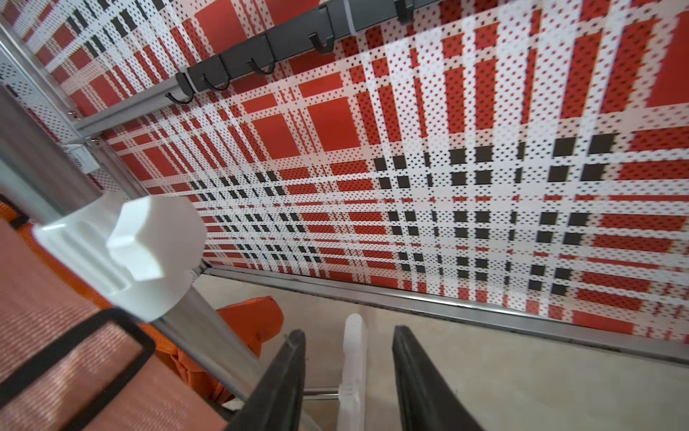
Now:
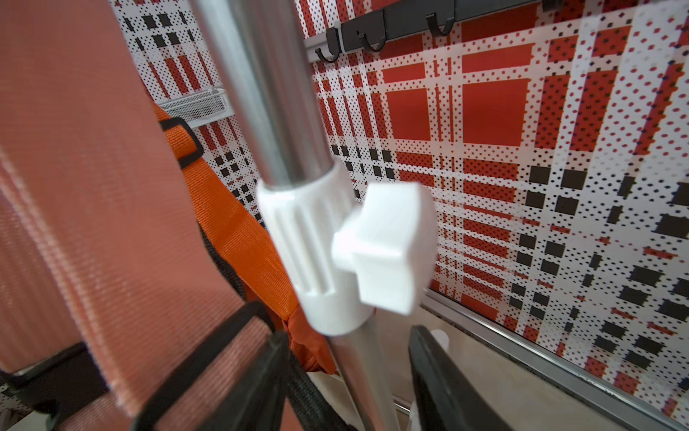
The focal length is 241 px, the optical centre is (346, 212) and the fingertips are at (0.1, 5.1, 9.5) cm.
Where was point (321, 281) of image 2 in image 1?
[116, 281]
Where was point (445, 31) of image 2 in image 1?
[269, 70]
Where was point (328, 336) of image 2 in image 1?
[152, 323]
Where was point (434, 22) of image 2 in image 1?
[255, 65]
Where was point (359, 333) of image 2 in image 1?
[179, 316]
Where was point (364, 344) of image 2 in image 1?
[192, 325]
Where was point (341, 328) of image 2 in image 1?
[156, 313]
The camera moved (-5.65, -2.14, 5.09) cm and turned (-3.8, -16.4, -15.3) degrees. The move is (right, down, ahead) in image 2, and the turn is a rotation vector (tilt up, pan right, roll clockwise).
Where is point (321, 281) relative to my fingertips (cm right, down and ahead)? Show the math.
Match in image 1: (116, 281)
Lens distortion: small
Corrected for the turn = (116, 281) rotated by (3.8, 16.4, 15.3) degrees = (217, 210)
Disparity in x = 217 - 321 = -104 px
Pixels from centre = 217 - 346 = -129 px
Depth = (focal length * move right - pixels from centre * move ahead) / disparity = (241 * (-5.65) - (-129) * 5.09) / (-104) = (-1361.65 - (-656.61)) / (-104) = -705.04 / (-104) = 6.8 cm
Right of the camera = (x - centre x) * depth / focal length = (321 - 346) * 6.8 / 241 = -0.7 cm
Down from the camera = (y - centre y) * depth / focal length = (281 - 212) * 6.8 / 241 = 1.9 cm
Offset = (right, down, depth) - fingertips = (-0.7, 1.9, 6.8) - (0.1, 5.1, 9.5) = (-0.8, -3.2, -2.7) cm
Would the fingertips close on that exact spot? no
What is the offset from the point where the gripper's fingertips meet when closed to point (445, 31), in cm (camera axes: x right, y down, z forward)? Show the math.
Match in image 1: (269, 70)
Lens distortion: small
Corrected for the turn = (269, 70) rotated by (3.8, 16.4, 15.3) degrees = (380, 45)
Disparity in x = 380 - 445 = -65 px
Pixels from centre = 380 - 346 = 34 px
Depth = (focal length * move right - pixels from centre * move ahead) / disparity = (241 * (-5.65) - 34 * 5.09) / (-65) = (-1361.65 - 173.06) / (-65) = -1534.71 / (-65) = 23.6 cm
Right of the camera: about 9.6 cm
Down from the camera: about -16.5 cm
Offset = (right, down, depth) - fingertips = (9.6, -16.5, 23.6) - (0.1, 5.1, 9.5) = (9.5, -21.6, 14.1) cm
Would the fingertips close on that exact spot? no
